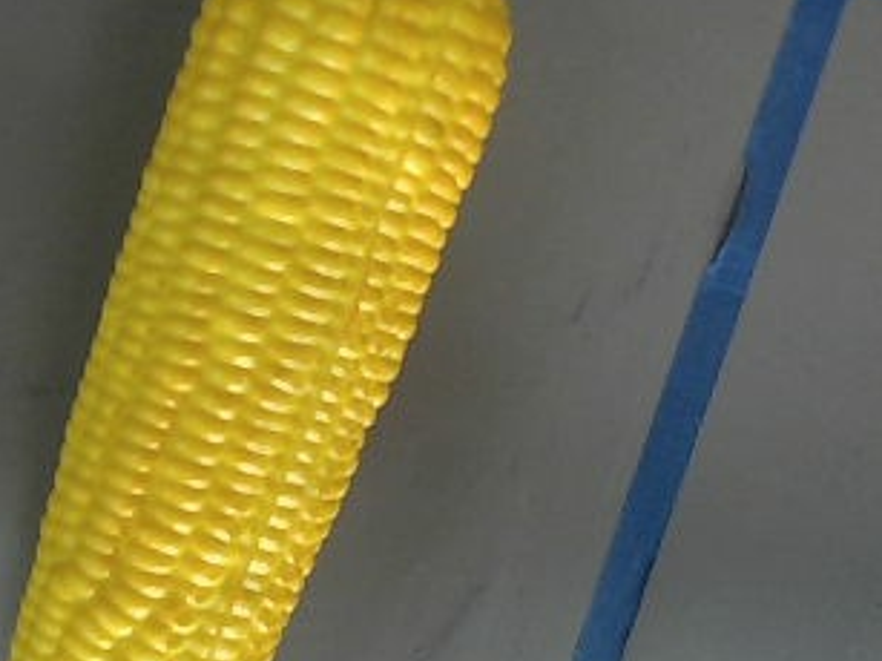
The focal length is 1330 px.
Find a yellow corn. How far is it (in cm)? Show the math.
Location: (337, 87)
Endpoints: (82, 384), (351, 476)
Apparent size = √((351 − 82)² + (476 − 384)²) = 284 px
Real size ≈ 4.7 cm
Distance from the camera = focal length × real size / apparent size = 1330 × 4.7 / 284 = 22.0 cm
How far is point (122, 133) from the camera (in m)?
0.242
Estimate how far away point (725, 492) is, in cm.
26.3
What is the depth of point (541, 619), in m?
0.263
